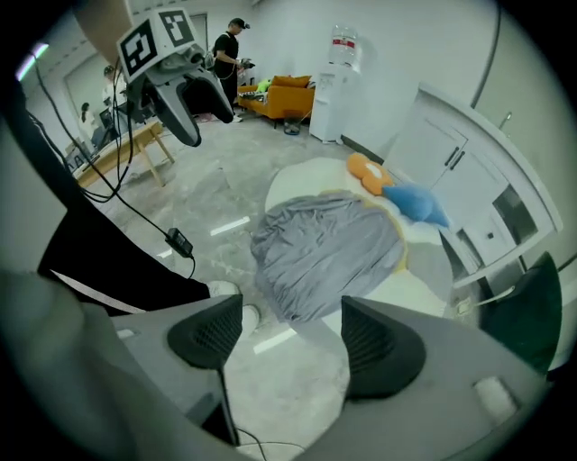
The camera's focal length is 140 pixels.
Query: Can you tell how much farther the camera is from the point at column 174, row 162 than from the point at column 334, row 218 (cm)? A rough figure will do.
Result: Roughly 61 centimeters.
Query: Give the depth of the point at column 356, row 293 relative to the camera. Answer in cm. A rough figure will do.
Result: Roughly 31 centimeters.
Query: How much distance separates the camera from the point at column 259, row 149 (cm)? A rough figure will do.
Result: Roughly 119 centimeters.
Query: Estimate the distance between the camera and the point at column 306, row 289. Answer in cm. A rough figure will do.
Result: Roughly 34 centimeters.
Query: How far is it from the point at column 174, row 162 over to the point at column 334, row 218 (cm)? A rough figure will do.
Result: Roughly 157 centimeters.
Query: Now find how far the point at column 259, row 149 is from the point at column 356, row 293. Answer in cm. A rough figure will do.
Result: Roughly 137 centimeters.
